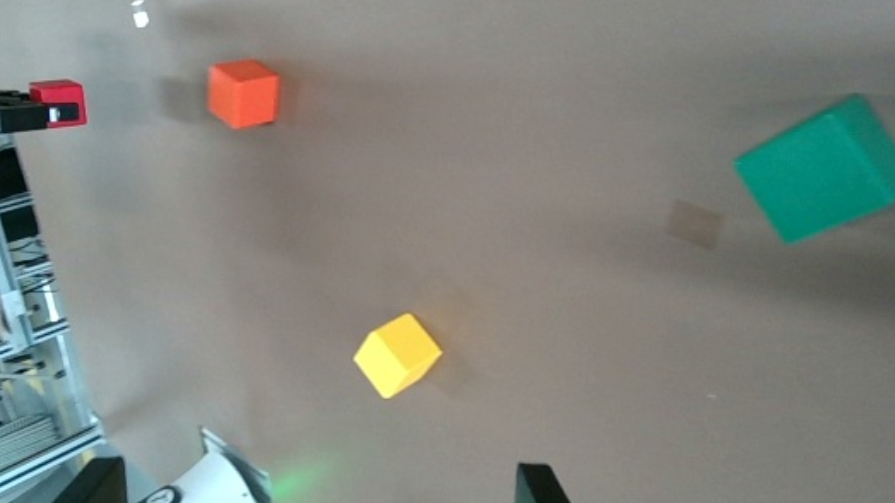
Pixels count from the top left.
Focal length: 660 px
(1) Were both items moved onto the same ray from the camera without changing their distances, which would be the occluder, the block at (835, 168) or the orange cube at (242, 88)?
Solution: the block
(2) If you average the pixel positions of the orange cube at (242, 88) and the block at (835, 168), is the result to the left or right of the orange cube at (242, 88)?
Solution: right
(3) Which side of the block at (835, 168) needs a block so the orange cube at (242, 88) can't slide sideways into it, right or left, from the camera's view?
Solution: left
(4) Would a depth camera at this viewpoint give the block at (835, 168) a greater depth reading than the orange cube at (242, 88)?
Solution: no
